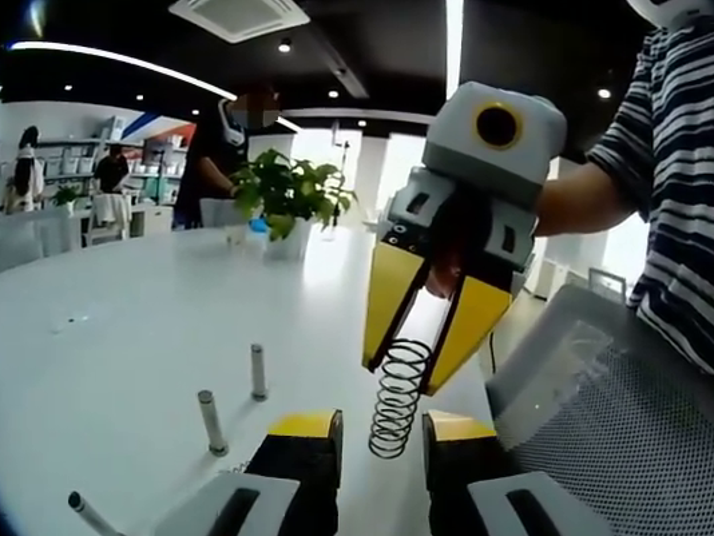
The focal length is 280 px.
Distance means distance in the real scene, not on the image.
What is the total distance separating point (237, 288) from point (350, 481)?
449 mm

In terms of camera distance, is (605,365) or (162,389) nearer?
(605,365)

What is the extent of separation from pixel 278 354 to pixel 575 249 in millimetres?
4006

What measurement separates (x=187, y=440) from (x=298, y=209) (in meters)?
0.660

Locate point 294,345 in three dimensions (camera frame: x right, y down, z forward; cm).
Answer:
(-8.3, 10.1, 35.6)

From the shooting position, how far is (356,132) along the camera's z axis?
13.417 feet

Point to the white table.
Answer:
(79, 361)

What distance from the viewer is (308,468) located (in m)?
0.066

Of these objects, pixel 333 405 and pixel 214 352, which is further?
pixel 214 352

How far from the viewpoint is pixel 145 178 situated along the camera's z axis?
9.681ft

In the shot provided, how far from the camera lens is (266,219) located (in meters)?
0.754

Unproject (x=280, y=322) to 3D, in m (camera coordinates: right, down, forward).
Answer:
(-0.118, 0.082, 0.414)

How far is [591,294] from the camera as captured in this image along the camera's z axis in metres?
0.227

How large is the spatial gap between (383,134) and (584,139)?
2.949 metres

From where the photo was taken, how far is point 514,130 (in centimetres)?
12.6

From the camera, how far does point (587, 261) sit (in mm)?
2723

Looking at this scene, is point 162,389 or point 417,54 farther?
point 417,54

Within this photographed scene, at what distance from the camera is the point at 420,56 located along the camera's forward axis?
7.966 feet
